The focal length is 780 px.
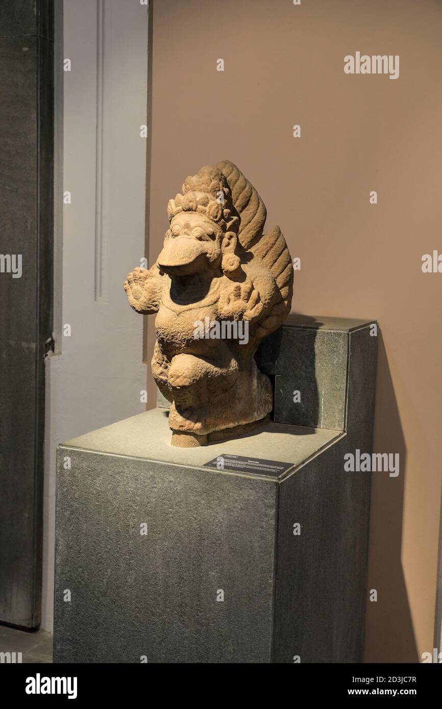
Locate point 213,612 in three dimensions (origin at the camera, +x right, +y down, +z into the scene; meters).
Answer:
(-0.02, 0.74, 2.24)

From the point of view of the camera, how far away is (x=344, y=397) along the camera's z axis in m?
2.76

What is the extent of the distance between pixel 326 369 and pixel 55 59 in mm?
2036

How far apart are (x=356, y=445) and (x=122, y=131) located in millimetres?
1759

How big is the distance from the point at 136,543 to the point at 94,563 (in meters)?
0.17

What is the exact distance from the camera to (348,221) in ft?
10.2

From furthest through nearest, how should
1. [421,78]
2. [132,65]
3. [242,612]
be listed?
1. [132,65]
2. [421,78]
3. [242,612]

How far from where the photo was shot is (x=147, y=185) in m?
3.49

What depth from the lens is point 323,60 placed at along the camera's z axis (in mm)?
3070

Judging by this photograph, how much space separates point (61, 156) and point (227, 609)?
2.36 metres

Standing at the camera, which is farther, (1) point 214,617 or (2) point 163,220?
(2) point 163,220

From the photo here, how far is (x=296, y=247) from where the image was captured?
3.22 meters

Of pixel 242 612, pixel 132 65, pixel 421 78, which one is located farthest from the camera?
pixel 132 65

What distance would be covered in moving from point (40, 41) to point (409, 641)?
121 inches

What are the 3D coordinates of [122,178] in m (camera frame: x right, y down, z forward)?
(-0.45, -0.80, 3.56)

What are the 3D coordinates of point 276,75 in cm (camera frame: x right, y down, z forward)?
(22, -113, 316)

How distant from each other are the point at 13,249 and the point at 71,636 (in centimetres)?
198

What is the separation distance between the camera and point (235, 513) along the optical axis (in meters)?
2.19

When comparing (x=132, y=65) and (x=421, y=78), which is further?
(x=132, y=65)

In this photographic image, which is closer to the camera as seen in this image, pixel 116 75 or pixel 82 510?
pixel 82 510

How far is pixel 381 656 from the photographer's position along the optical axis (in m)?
3.21

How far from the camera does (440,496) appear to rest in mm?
3057

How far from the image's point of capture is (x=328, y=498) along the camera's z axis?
2639mm
